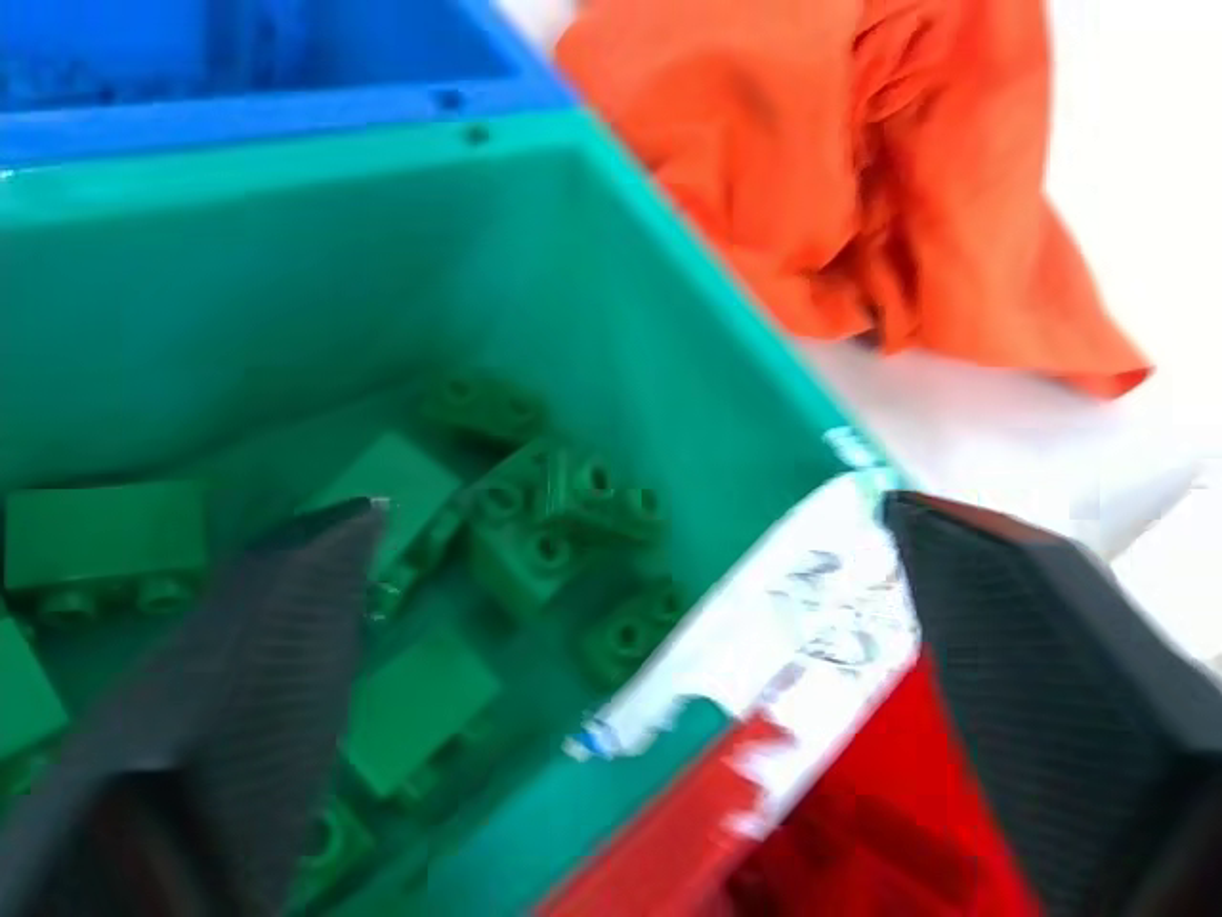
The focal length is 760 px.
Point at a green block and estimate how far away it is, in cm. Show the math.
Pixel: (426, 696)
Edges: (352, 765), (471, 650)
Size in the image = √((471 - 352)² + (765 - 650)²) = 165 px
Physical size ≈ 3.2 cm
Depth = focal length · physical size / size in the image = 760 · 3.2 / 165 = 14.7 cm
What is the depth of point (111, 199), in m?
0.110
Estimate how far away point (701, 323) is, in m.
0.161
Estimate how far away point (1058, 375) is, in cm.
36.3
